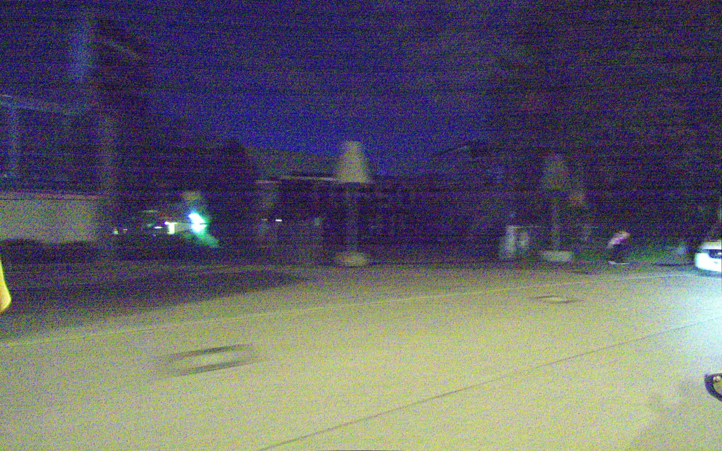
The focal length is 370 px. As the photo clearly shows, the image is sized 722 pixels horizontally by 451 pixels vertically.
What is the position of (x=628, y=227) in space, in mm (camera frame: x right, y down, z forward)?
(15110, -54, 21137)

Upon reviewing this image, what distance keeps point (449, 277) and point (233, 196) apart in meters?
34.2

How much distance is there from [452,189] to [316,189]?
51.7 feet

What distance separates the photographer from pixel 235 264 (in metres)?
15.1

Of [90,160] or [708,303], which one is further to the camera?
[90,160]

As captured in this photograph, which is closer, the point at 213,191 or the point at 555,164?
the point at 555,164

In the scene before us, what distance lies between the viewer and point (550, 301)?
7.92 meters

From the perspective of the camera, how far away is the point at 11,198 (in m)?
15.1

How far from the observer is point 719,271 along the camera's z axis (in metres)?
15.3

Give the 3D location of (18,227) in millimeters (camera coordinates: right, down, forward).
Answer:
(-14209, -5, 15265)

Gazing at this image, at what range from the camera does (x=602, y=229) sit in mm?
21010

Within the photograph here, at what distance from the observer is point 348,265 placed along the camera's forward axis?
15325mm

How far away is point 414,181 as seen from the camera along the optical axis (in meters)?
47.0

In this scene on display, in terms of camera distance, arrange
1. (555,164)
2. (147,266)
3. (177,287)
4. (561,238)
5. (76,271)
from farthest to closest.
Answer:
1. (561,238)
2. (555,164)
3. (147,266)
4. (76,271)
5. (177,287)

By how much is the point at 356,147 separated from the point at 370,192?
97.0 ft

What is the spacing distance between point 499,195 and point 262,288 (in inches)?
982

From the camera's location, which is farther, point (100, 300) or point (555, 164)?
point (555, 164)

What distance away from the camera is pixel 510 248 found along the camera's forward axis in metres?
19.4

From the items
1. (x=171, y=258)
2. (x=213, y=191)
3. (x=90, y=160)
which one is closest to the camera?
(x=171, y=258)

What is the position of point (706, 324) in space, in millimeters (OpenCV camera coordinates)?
(5668, 1539, 6131)

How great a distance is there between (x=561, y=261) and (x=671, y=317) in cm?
1134

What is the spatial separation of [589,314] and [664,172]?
20.8 metres

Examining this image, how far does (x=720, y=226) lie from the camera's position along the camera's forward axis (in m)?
15.5
